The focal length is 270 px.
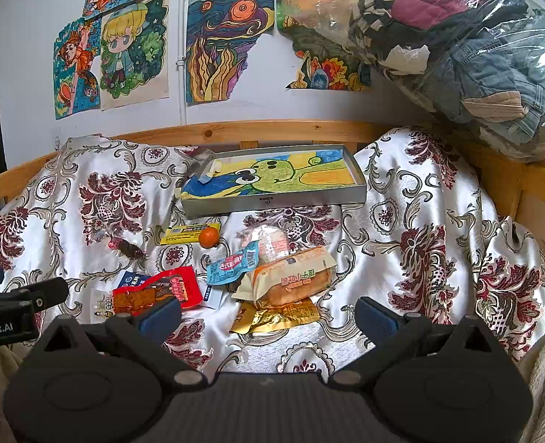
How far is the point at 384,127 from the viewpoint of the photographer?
648 millimetres

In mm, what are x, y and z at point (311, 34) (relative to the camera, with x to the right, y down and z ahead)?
(110, -521, 616)

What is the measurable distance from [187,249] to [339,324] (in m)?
0.27

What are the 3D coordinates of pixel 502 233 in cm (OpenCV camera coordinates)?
(33.6, 1.2, 29.0)

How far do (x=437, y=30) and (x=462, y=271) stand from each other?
0.40 meters

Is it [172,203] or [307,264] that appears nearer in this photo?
[307,264]

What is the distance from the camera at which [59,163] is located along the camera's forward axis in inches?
18.54

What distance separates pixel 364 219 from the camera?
0.45 metres

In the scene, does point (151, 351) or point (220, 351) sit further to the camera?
point (220, 351)

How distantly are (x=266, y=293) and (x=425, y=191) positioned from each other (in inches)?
11.65

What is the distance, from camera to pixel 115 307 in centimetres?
31.3

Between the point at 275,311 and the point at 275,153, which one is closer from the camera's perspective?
the point at 275,311

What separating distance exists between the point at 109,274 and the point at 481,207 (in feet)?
2.06

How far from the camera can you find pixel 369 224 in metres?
0.45

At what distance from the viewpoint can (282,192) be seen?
47.5 centimetres

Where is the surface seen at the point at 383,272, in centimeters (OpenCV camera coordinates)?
(15.5, 7.0, 35.2)

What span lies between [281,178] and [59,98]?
889mm

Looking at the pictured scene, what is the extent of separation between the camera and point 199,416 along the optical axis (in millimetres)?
41

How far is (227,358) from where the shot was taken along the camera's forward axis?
0.25 m

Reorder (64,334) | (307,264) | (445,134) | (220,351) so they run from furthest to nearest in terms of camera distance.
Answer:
(445,134)
(307,264)
(220,351)
(64,334)

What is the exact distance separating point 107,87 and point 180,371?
94.5 cm

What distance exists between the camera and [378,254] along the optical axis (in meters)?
0.39

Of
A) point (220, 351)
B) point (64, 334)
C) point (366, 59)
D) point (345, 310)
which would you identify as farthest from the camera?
point (366, 59)
